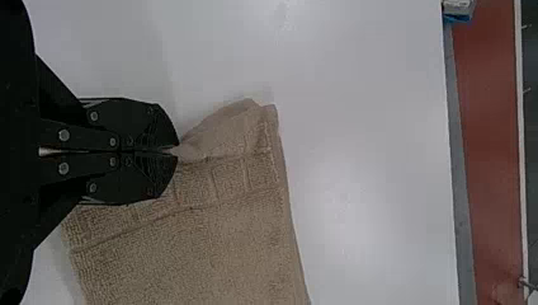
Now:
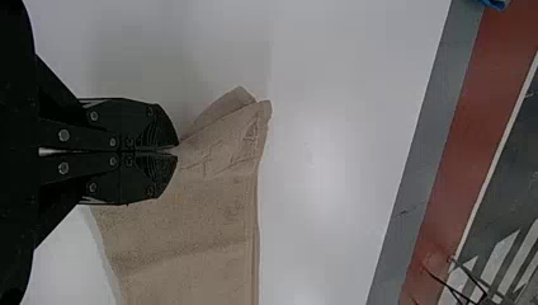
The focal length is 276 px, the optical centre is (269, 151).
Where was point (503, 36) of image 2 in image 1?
[477, 45]
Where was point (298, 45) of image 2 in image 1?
[300, 72]
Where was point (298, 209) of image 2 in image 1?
[349, 265]
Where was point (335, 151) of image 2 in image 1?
[372, 184]
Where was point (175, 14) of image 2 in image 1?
[156, 64]
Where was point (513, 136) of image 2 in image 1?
[529, 134]
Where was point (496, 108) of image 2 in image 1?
[500, 111]
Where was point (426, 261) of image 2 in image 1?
[495, 293]
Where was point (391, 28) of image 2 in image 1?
[392, 36]
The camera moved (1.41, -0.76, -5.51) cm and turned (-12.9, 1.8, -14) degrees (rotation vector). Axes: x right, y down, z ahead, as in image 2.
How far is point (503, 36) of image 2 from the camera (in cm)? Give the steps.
In image 1: (477, 45)
Lens distortion: small
With the camera's turn undone = (477, 45) rotated by (12.9, -1.8, 14) degrees = (511, 30)
Shift in x = 511 - 503 = 8 px, too small to triangulate
Estimated depth: about 185.2 cm
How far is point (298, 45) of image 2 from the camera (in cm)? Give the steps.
In image 1: (300, 72)
Lens distortion: small
With the camera's turn undone = (300, 72) rotated by (12.9, -1.8, 14) degrees = (322, 10)
Shift in y = 10 - 45 = -35 px
Pixels from centre = 10 - 151 = -141 px
Depth = (focal length * move down - pixels from centre * move ahead) / shift = (276 * (-0.76) - (-141) * (-5.51)) / (-35) = (-209.76 - 776.91) / (-35) = -986.67 / (-35) = 28.2 cm
